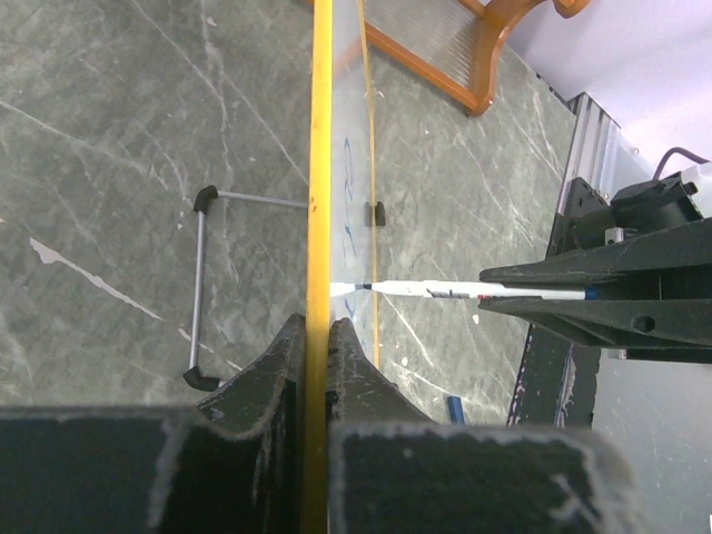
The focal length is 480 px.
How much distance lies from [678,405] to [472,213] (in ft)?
1.319

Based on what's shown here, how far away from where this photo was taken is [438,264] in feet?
1.629

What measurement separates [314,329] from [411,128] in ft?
1.486

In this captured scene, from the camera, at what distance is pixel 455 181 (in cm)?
54.8

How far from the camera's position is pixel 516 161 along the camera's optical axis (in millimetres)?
622

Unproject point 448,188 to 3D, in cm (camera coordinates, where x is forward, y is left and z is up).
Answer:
(53.9, -10.3, 8.7)

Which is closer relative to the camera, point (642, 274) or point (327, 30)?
point (327, 30)

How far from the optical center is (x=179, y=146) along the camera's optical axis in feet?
1.253

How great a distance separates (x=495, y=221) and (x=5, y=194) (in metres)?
0.472

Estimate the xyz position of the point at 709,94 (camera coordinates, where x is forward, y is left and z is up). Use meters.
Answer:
(0.712, -0.517, 0.254)

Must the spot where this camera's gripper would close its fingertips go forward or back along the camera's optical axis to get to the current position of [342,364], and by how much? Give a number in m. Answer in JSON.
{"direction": "back", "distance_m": 0.047}

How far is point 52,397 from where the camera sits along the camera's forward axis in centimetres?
28.9

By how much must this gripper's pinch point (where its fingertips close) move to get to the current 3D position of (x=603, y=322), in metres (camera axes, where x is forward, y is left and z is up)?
(0.095, -0.135, -0.009)

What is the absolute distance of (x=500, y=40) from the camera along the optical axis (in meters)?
0.607

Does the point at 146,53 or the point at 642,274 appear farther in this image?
the point at 146,53

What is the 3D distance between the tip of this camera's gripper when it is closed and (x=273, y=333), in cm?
23.8

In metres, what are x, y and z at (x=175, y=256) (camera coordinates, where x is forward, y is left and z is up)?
(0.355, 0.135, 0.008)

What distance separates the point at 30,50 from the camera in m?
0.343

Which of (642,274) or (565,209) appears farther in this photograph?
(565,209)

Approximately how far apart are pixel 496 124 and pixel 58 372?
0.554 meters

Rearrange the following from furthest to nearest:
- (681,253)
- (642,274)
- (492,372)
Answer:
1. (492,372)
2. (642,274)
3. (681,253)

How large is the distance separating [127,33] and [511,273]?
35.6 centimetres

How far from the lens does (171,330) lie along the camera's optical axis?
33.8 centimetres

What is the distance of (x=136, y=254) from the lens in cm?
34.0

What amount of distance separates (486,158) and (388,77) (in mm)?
155

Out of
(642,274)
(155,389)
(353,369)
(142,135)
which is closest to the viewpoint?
(353,369)

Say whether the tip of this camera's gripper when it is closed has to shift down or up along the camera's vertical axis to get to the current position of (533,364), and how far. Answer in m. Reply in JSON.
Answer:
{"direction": "down", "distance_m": 0.087}
